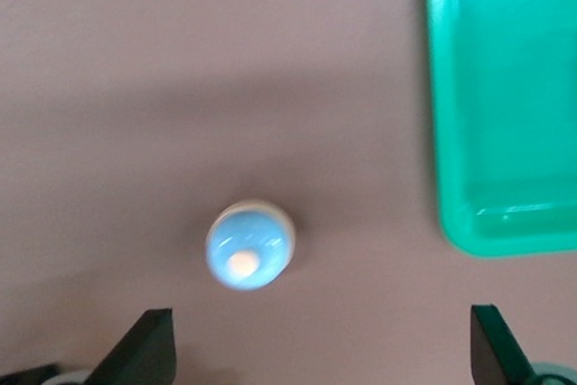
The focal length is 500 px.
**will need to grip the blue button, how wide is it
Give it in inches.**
The blue button measures 2.5 inches across.

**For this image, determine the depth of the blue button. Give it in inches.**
The blue button has a depth from the camera of 14.1 inches.

